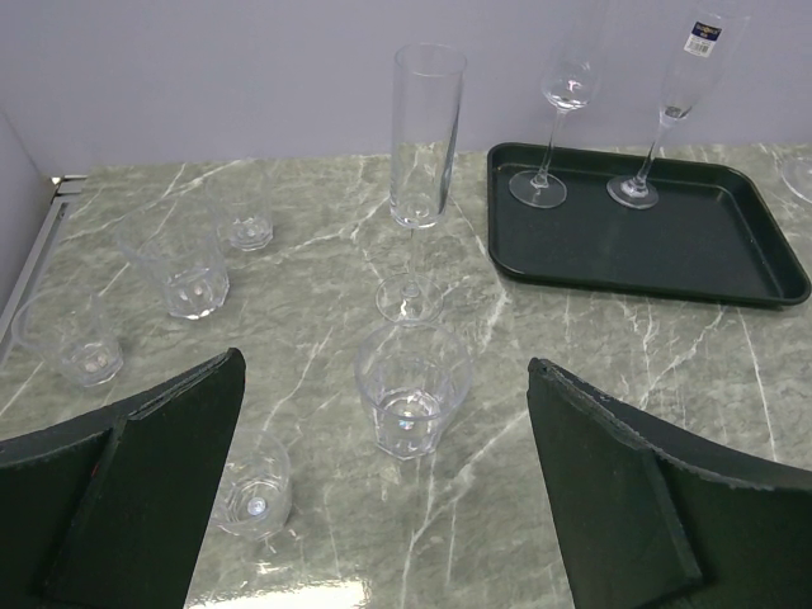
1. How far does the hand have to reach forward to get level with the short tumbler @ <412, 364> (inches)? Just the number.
6.7
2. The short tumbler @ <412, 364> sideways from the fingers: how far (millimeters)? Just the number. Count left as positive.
-12
